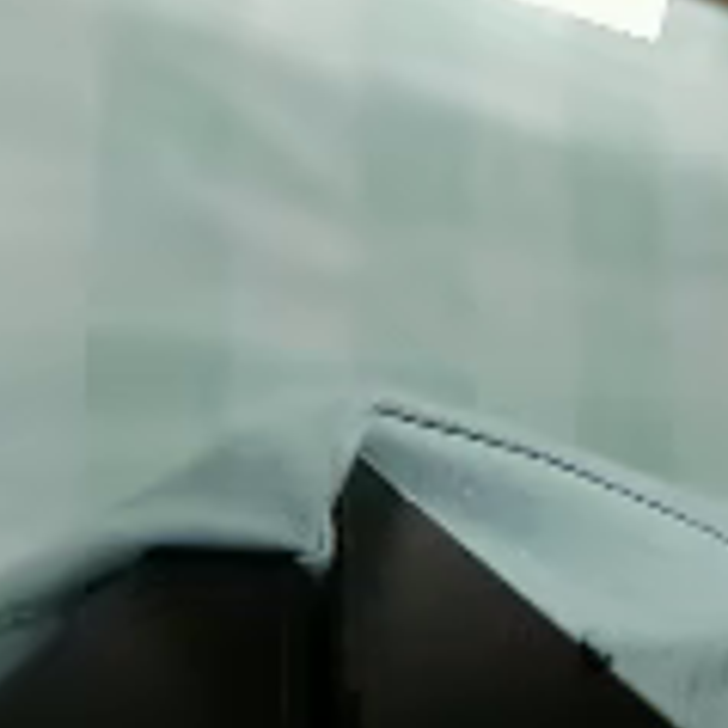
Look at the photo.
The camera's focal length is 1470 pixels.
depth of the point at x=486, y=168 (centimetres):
43.1
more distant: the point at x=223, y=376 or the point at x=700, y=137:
point at x=700, y=137
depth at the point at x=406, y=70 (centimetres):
42.0
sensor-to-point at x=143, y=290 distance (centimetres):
36.2
